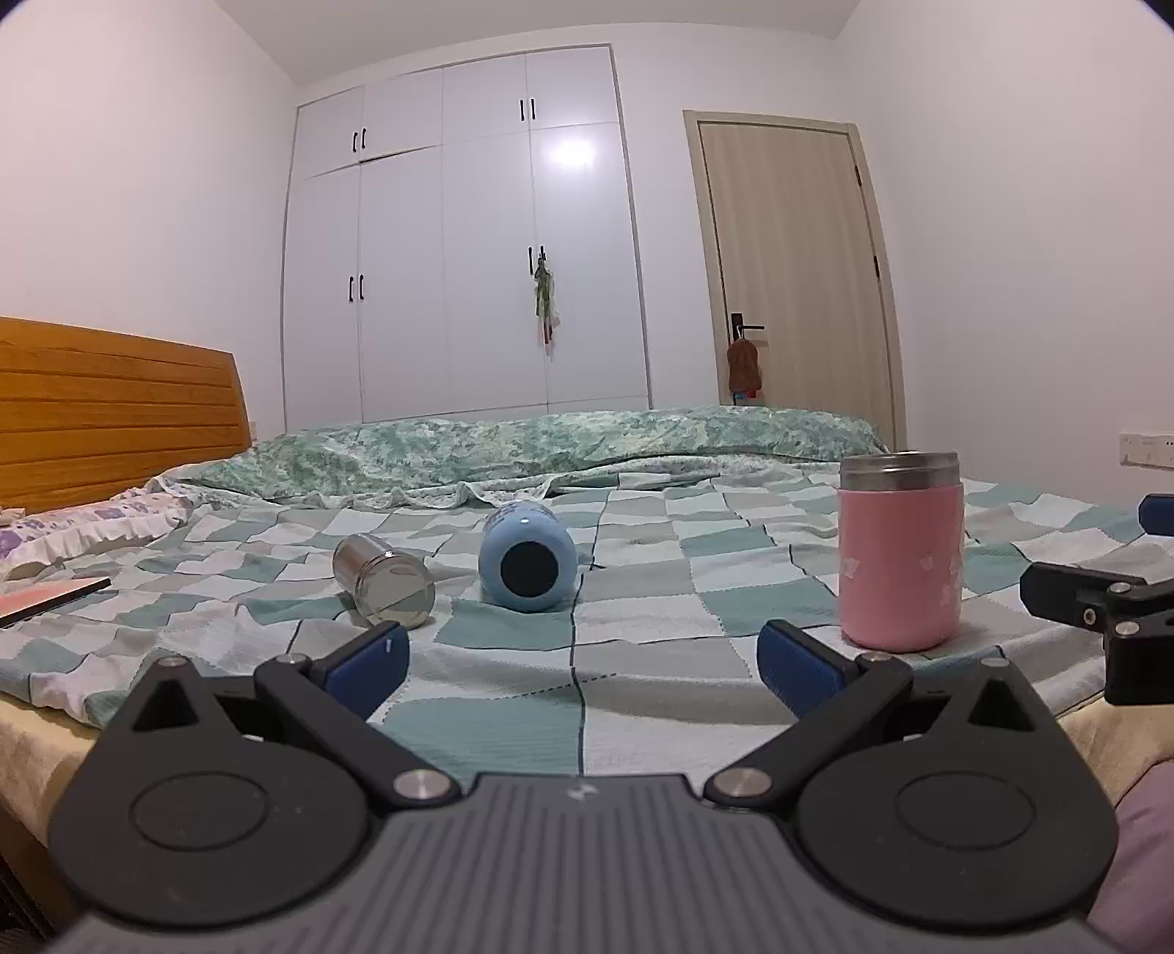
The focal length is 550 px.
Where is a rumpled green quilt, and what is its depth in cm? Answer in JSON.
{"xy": [558, 448], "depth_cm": 118.5}
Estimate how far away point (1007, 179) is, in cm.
129.0
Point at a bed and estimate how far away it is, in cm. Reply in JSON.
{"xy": [660, 572], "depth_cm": 50.7}
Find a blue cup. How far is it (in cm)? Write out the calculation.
Location: (524, 556)
Edges: (479, 556), (577, 556)
Apparent size = 577 - 479 = 98 px
Actual size ≈ 8.0 cm
Distance = focal length * actual size / apparent size = 550 * 8.0 / 98 = 44.9 cm
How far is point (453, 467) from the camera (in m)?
1.227
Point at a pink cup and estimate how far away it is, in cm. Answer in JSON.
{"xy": [900, 552], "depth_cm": 27.1}
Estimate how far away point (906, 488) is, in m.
0.274
